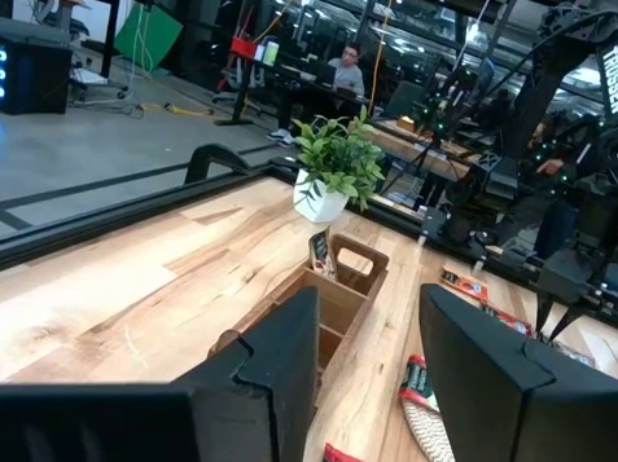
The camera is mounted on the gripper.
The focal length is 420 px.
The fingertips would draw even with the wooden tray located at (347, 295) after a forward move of 25.9 cm.
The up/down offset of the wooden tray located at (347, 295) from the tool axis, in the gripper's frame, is 13.5 cm down.
